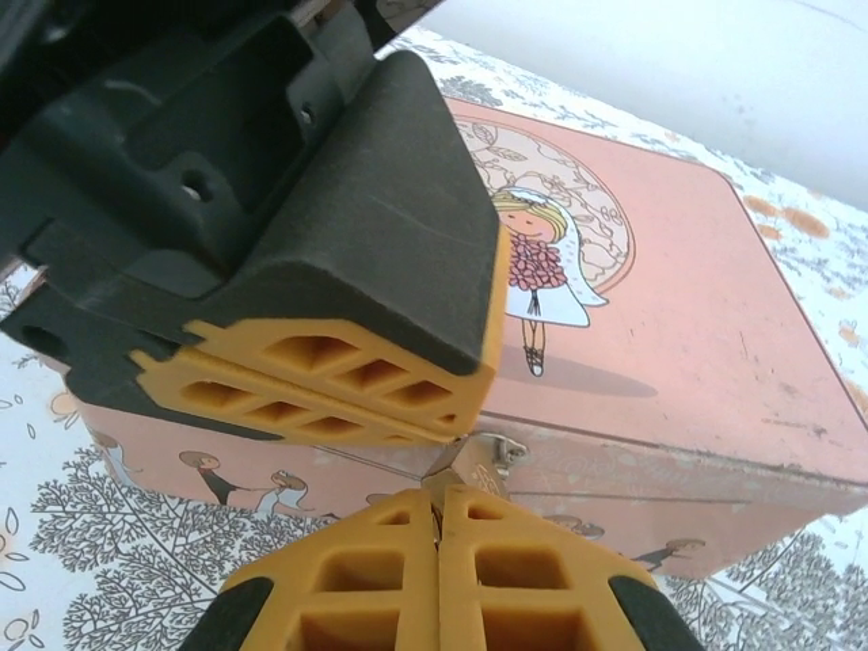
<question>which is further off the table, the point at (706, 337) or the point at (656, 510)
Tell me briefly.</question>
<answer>The one that's higher is the point at (706, 337).</answer>
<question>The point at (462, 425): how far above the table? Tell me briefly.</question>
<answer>Measured up from the table, the point at (462, 425) is at 11.7 centimetres.</answer>
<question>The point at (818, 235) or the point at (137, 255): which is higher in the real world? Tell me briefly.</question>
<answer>Of the point at (818, 235) and the point at (137, 255), the point at (137, 255) is higher.</answer>
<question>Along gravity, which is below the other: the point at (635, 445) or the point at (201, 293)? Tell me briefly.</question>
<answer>Of the point at (635, 445) and the point at (201, 293), the point at (635, 445) is lower.</answer>
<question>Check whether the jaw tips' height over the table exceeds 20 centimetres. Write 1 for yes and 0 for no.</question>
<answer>0</answer>
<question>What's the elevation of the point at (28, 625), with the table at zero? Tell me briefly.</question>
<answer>The point at (28, 625) is 0.0 centimetres above the table.</answer>
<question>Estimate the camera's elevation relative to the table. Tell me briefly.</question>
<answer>The lens's height over the table is 19.7 centimetres.</answer>
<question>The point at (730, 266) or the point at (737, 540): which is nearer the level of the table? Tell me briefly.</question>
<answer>The one that's lower is the point at (737, 540).</answer>
